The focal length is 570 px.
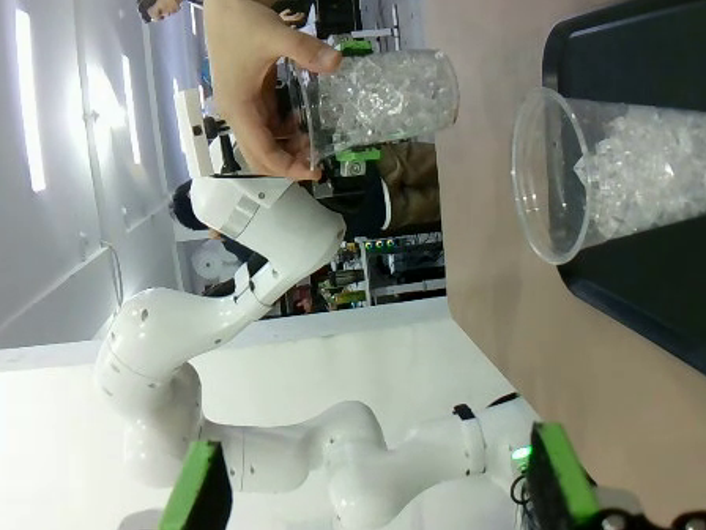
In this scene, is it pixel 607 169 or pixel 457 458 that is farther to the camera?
pixel 457 458

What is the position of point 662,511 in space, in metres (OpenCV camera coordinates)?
(0.304, 0.238, 0.468)

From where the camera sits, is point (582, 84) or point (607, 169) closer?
point (607, 169)

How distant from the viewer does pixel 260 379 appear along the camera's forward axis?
4.181ft

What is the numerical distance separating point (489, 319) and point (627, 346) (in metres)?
0.482

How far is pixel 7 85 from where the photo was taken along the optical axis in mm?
2421

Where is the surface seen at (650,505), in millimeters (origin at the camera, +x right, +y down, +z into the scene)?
(305, 242, 496)

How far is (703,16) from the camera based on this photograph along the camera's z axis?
12.77 inches

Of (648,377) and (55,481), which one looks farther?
(55,481)

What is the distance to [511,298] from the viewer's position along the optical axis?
88.9 centimetres

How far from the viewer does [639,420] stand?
52.1cm

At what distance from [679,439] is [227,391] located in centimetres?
101.8

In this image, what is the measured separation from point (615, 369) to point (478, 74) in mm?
516

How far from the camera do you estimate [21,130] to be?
256.5 cm

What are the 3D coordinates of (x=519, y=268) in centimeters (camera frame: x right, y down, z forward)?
(25.1, 0.6, 84.2)

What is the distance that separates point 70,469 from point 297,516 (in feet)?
1.909

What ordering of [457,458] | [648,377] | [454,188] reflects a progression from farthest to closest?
[454,188], [457,458], [648,377]

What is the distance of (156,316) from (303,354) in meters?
0.656

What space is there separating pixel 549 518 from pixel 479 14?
85.3cm

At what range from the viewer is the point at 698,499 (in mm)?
406

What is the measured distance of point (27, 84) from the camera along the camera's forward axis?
8.679 feet

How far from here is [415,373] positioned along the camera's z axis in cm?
131.7

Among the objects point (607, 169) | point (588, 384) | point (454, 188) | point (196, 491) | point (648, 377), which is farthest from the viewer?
point (454, 188)
